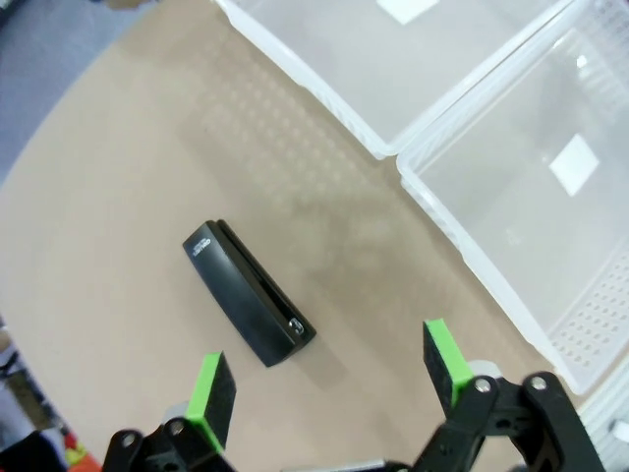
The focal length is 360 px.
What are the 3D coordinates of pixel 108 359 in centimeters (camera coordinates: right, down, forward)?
(-20.2, 11.6, 29.6)

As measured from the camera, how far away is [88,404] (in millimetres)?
301

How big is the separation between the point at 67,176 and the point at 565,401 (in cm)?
40.7

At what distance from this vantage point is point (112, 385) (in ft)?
0.975

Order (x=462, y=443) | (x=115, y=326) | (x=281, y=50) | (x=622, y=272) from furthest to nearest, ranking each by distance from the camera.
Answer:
1. (x=115, y=326)
2. (x=622, y=272)
3. (x=281, y=50)
4. (x=462, y=443)

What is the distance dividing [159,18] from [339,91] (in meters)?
0.206

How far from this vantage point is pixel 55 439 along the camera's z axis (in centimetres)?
110.1

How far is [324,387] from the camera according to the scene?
10.94 inches

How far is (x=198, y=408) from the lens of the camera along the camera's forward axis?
0.331ft

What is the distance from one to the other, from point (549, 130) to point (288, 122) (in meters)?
0.226

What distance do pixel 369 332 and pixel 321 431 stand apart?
9.9 centimetres

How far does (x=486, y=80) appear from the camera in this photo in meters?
0.186

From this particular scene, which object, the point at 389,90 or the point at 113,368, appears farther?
the point at 113,368

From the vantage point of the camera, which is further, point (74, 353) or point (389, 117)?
point (74, 353)

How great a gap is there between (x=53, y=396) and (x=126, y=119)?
1.056ft

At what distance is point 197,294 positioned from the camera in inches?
11.24

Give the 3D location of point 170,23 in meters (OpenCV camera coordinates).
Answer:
(-0.142, -0.215, 0.285)

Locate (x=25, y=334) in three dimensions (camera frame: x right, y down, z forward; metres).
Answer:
(-0.340, 0.109, 0.308)

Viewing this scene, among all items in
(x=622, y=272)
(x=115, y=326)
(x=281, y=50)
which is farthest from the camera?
(x=115, y=326)

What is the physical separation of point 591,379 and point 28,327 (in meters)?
0.541

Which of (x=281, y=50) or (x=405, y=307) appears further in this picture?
(x=405, y=307)

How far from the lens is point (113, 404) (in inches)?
11.73

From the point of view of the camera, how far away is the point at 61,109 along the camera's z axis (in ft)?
0.977
